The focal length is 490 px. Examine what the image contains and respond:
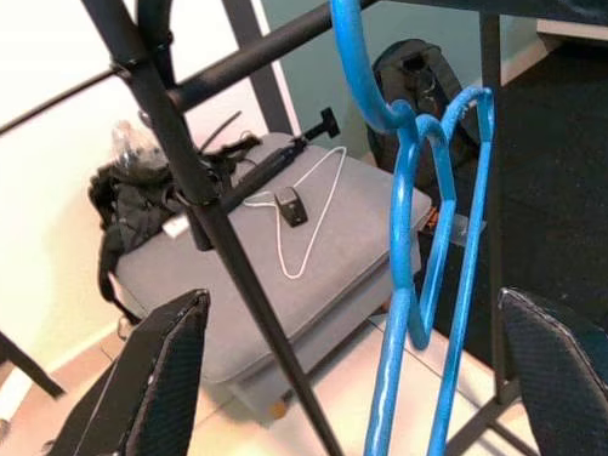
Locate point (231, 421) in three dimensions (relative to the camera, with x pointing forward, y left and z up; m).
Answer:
(1.121, 0.168, -0.446)

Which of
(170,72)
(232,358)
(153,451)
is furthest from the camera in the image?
(232,358)

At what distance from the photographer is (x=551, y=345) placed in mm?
88

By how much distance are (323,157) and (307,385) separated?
70.5 cm

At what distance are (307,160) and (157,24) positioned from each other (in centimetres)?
86.9

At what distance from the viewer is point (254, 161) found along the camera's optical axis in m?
1.16

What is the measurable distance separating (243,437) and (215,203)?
2.988ft

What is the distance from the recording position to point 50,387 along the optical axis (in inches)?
50.26

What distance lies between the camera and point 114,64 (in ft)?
0.82

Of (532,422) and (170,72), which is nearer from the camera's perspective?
(532,422)

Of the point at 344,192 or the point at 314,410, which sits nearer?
the point at 314,410

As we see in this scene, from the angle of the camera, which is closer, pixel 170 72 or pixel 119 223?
pixel 170 72

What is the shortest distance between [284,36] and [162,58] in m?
0.08

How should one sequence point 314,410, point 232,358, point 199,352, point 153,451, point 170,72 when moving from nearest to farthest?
point 153,451 < point 199,352 < point 170,72 < point 314,410 < point 232,358

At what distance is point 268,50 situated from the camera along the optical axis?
302mm

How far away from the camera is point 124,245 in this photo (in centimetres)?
105.8

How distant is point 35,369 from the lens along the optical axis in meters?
1.25

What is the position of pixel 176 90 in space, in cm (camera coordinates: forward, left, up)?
(27.1, 7.0, 7.5)

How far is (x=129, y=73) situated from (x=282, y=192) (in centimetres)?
76.6

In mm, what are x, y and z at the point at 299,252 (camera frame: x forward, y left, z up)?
(918, 10, -46)

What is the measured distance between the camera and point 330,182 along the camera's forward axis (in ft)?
3.41

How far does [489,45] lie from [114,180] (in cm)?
84.7

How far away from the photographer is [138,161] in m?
1.06
